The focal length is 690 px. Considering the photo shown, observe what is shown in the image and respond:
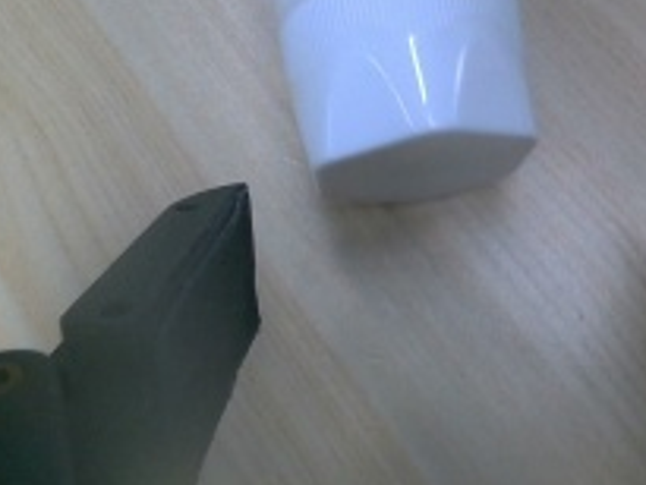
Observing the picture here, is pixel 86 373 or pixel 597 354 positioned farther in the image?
pixel 597 354

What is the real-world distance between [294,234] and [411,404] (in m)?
0.036

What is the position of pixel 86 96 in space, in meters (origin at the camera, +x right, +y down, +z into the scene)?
(-0.045, -0.029, 0.139)

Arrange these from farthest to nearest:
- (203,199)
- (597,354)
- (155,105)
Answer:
(155,105) > (597,354) > (203,199)

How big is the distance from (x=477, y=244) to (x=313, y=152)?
40mm

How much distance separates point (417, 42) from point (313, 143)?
0.020m

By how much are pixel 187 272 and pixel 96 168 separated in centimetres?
6.7

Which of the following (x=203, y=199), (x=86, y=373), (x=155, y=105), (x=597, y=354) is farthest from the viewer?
(x=155, y=105)

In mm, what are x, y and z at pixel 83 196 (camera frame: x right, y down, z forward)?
(-44, -9, 135)

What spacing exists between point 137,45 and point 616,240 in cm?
10.0

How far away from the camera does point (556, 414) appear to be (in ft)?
0.370

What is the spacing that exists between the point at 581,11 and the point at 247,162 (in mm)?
71

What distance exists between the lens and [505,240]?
12.0 cm

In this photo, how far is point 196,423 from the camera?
3.08 inches

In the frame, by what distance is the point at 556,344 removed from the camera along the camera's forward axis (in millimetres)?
115

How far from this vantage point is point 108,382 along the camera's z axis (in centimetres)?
6.9

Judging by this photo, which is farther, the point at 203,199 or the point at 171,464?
the point at 203,199

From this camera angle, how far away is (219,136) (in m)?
0.133

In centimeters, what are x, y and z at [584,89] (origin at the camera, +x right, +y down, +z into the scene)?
(5.0, -2.9, 12.3)

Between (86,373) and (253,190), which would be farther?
(253,190)

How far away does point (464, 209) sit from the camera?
12.3cm

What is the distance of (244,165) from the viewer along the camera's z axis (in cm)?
13.1

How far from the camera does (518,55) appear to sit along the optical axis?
0.095 metres
